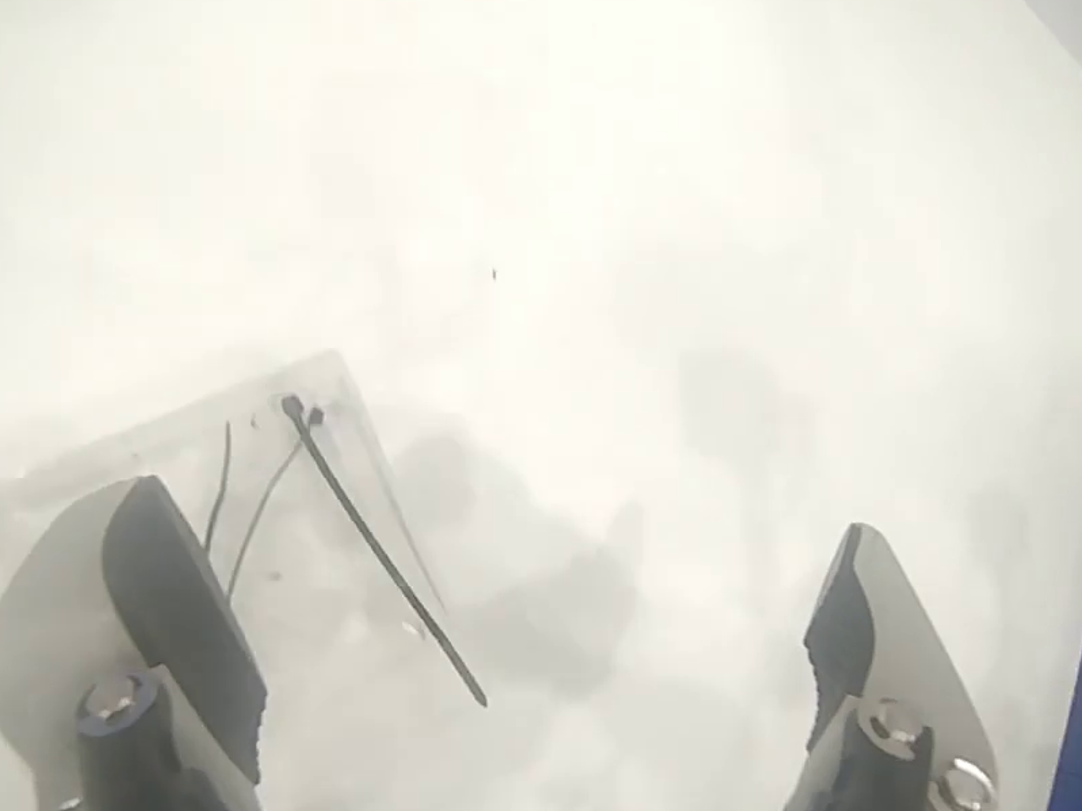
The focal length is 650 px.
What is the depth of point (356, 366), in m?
0.188
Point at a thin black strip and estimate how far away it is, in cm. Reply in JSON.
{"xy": [293, 402], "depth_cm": 18.1}
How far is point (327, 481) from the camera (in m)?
0.186
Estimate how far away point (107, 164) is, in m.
0.160
